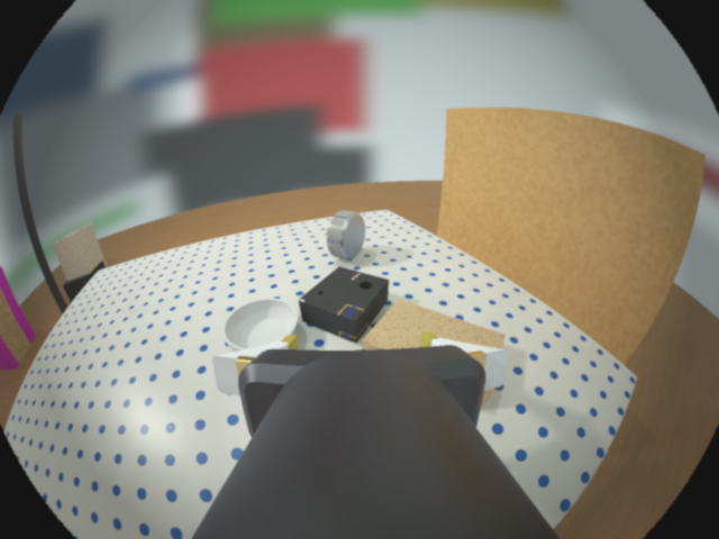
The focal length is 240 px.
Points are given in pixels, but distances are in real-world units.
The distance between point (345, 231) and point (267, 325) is 7.4 inches.
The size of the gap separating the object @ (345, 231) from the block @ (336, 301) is 2.2 inches.
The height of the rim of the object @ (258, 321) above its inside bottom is 0.8 inches.
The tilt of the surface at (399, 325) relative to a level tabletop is 0 degrees.
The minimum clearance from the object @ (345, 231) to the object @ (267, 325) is 5.6 inches.
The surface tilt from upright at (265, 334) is 90 degrees.
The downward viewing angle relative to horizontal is 30 degrees.
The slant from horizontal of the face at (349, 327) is 90 degrees.
